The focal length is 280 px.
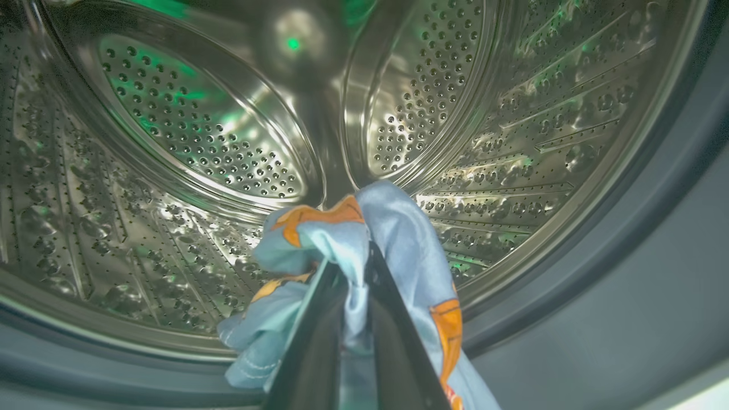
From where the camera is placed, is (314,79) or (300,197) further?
(300,197)

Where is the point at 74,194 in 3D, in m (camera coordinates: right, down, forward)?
(-0.267, -0.024, 0.243)

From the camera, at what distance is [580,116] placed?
0.246 meters

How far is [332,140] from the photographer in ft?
1.213

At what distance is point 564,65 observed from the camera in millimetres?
261

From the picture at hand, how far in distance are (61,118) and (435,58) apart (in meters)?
0.419

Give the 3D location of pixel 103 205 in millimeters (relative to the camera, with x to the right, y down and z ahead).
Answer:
(-259, -15, 266)

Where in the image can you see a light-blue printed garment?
(393, 227)

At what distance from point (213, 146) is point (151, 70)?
0.103 metres

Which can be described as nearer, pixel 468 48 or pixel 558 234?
pixel 558 234

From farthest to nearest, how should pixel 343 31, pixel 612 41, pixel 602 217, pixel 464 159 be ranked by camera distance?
pixel 464 159 → pixel 343 31 → pixel 612 41 → pixel 602 217

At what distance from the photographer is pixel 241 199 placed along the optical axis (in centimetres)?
40.5

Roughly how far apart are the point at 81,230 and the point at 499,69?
0.475m

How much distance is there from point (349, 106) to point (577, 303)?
1.032 ft

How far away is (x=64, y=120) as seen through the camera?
255 mm

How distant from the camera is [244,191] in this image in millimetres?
405

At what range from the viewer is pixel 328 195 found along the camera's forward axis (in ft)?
1.379

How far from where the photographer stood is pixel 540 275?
15.4 centimetres
